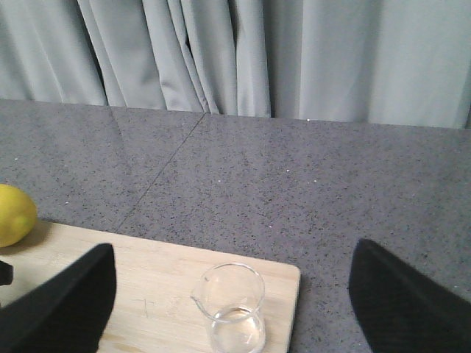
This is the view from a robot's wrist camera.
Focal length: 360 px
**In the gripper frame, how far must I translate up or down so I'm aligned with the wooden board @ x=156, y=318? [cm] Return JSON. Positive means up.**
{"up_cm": -15.6}

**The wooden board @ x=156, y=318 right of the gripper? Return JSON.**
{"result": false}

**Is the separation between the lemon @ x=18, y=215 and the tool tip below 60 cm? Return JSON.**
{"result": true}

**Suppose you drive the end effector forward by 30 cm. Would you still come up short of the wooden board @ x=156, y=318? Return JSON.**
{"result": false}

